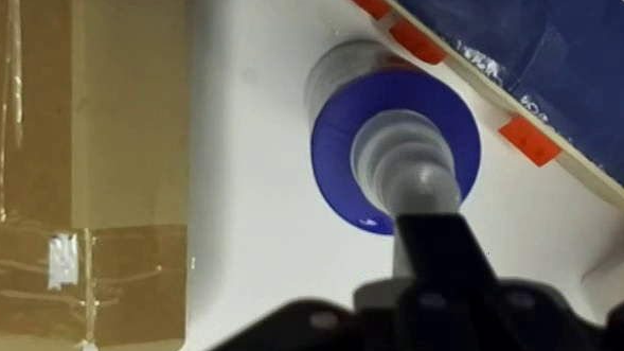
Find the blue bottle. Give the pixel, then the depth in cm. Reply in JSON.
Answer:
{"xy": [338, 146], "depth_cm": 22.0}

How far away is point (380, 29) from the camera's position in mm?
346

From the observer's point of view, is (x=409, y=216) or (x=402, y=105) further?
(x=402, y=105)

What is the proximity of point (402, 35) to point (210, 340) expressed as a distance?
173mm

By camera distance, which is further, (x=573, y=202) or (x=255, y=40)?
(x=573, y=202)

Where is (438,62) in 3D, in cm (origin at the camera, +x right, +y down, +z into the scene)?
(5.5, -4.9, 34.0)

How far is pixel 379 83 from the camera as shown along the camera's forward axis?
0.22m

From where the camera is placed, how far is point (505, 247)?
0.38 meters

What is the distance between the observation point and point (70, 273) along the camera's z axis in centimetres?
30.8

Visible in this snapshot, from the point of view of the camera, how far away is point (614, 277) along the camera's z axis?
36.4 centimetres

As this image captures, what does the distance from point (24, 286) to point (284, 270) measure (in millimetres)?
120

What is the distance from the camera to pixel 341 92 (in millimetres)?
219

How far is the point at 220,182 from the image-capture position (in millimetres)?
362

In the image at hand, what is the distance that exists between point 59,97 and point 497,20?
0.583 ft

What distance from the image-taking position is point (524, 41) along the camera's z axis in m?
0.33

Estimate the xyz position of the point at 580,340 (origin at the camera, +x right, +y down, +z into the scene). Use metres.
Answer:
(0.039, 0.024, 0.113)

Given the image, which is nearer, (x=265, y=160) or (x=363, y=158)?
(x=363, y=158)

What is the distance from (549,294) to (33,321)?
9.58 inches
